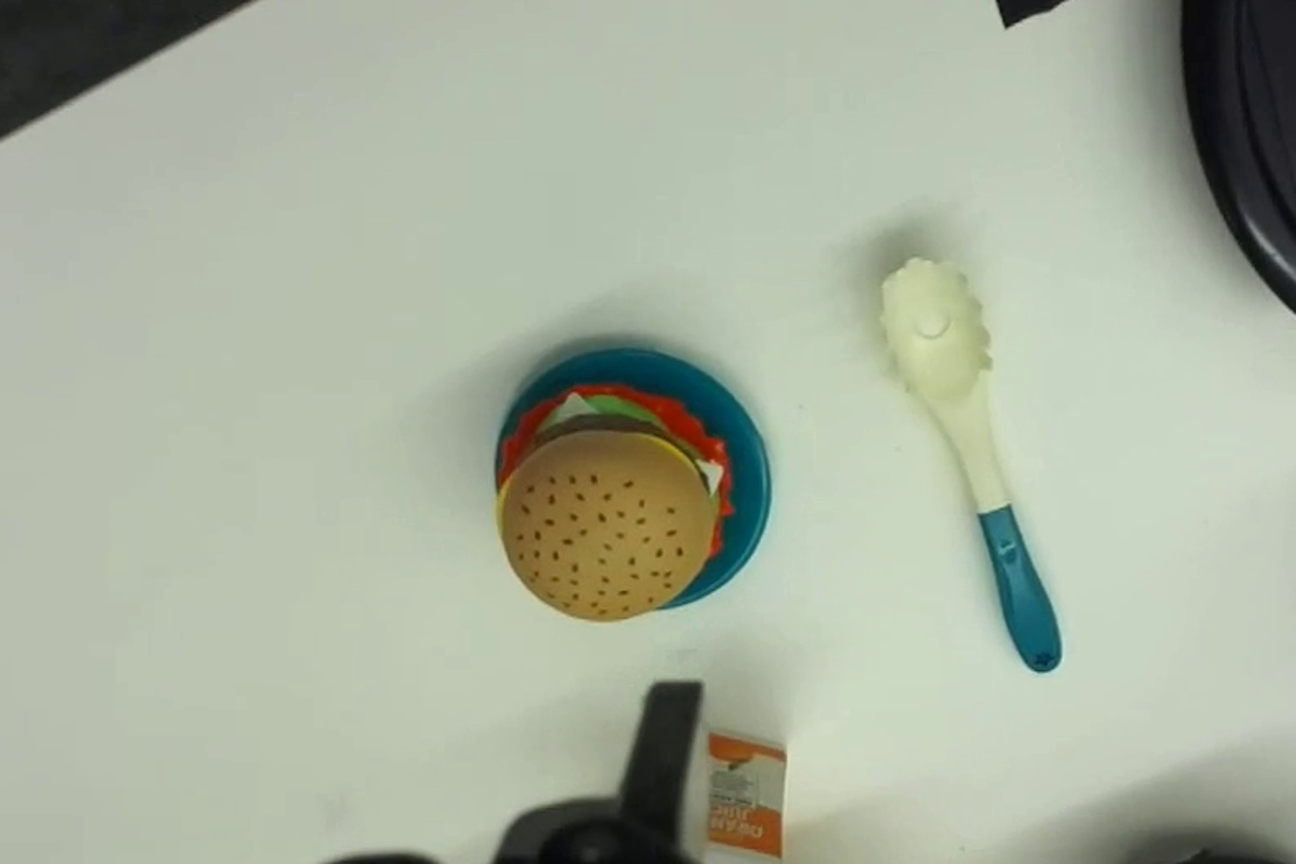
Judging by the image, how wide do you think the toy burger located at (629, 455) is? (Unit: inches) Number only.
3.8
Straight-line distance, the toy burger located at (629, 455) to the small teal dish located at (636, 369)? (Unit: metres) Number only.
0.051
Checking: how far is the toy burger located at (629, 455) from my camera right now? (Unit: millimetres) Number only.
377
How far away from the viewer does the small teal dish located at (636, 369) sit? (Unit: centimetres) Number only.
41.5
